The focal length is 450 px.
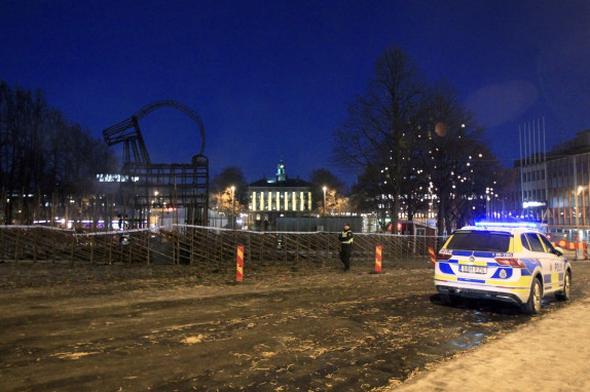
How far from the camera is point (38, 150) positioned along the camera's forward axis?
34018 mm

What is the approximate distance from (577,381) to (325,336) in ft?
10.8

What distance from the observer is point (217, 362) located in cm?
562

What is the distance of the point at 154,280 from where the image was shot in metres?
13.5

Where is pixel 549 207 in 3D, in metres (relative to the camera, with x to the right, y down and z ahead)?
(42.26, 1.95, 76.90)

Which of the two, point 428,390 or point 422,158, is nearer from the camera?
point 428,390

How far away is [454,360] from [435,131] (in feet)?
95.5

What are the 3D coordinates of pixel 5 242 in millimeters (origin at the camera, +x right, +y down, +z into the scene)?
(-12408, 2009, 19010)

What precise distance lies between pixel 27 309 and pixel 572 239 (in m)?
48.5

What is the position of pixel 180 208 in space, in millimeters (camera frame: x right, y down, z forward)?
(-8105, 909, 31734)

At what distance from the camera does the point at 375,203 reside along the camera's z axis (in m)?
44.2

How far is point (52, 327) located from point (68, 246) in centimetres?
1470

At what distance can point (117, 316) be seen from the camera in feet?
26.6

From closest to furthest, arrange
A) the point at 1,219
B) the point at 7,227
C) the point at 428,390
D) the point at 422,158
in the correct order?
the point at 428,390 < the point at 7,227 < the point at 1,219 < the point at 422,158

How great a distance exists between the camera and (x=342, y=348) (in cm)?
648

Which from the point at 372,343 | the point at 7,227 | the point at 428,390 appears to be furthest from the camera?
the point at 7,227

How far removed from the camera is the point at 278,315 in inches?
337

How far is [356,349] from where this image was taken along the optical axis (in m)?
6.48

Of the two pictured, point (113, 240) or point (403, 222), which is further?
point (403, 222)

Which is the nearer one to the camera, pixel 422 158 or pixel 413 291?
pixel 413 291

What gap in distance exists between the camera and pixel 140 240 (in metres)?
19.4

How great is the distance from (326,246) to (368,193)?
1715 centimetres

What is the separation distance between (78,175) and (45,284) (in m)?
31.0
